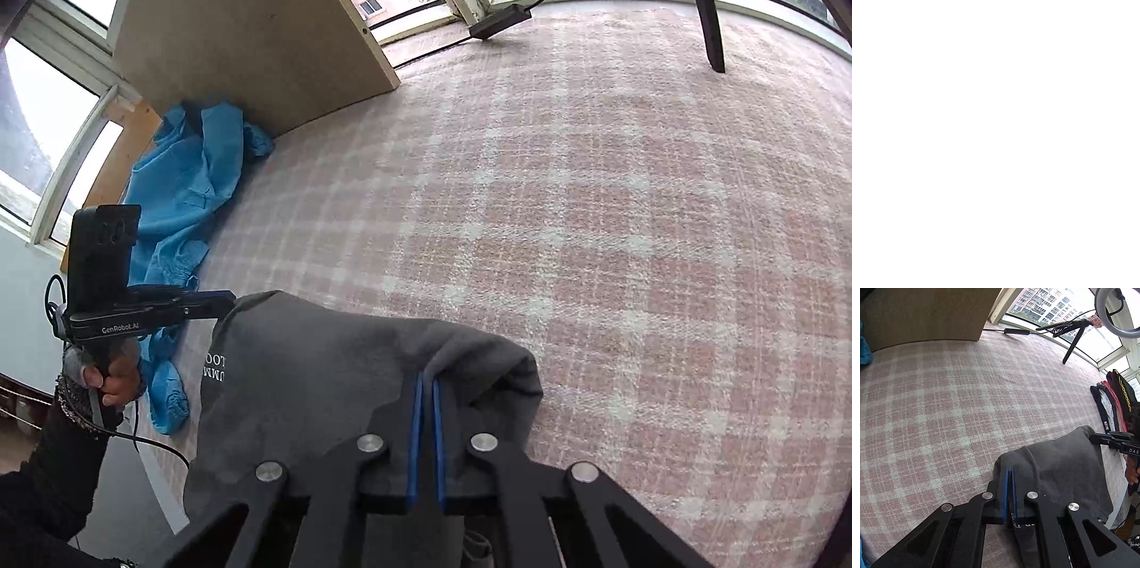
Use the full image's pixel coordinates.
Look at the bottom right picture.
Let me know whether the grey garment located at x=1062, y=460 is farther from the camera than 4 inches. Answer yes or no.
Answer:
Yes
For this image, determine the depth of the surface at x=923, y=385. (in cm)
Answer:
14.3 centimetres
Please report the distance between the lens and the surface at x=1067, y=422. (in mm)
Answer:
249 millimetres
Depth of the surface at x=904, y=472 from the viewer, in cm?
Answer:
10.4 centimetres
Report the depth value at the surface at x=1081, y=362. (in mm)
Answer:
494 millimetres
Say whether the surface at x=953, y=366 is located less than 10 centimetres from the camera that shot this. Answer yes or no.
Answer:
No
